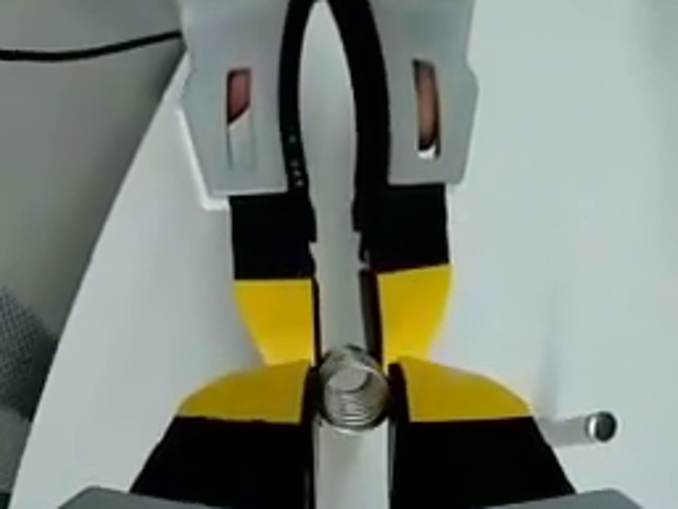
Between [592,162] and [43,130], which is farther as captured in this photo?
[592,162]

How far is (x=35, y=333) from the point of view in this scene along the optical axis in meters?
0.246

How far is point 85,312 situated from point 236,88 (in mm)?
153

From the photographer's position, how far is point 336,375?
125mm

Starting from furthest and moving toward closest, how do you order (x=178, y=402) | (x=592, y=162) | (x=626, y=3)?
(x=626, y=3) → (x=592, y=162) → (x=178, y=402)

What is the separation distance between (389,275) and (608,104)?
228 mm

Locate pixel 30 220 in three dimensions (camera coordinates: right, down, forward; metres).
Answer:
(-0.145, -0.009, 0.236)

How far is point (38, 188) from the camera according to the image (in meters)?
0.237

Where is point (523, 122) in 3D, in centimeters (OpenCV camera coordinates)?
(10.1, -6.9, 28.7)

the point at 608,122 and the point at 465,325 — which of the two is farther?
the point at 608,122

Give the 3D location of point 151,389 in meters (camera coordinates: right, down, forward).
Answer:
(-0.078, 0.061, 0.226)

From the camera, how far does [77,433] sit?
216 millimetres

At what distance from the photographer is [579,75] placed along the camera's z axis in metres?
0.302

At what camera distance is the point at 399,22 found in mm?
137

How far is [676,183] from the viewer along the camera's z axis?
0.277 m

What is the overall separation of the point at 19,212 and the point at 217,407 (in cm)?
19.0

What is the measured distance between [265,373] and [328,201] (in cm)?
16.1

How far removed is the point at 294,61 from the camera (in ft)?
0.446

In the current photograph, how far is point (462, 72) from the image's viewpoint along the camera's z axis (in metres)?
0.141

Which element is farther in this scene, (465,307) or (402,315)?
(465,307)

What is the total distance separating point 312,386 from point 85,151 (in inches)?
8.05

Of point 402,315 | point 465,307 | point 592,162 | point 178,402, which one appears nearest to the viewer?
point 402,315

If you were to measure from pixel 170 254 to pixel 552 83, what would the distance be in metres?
0.231
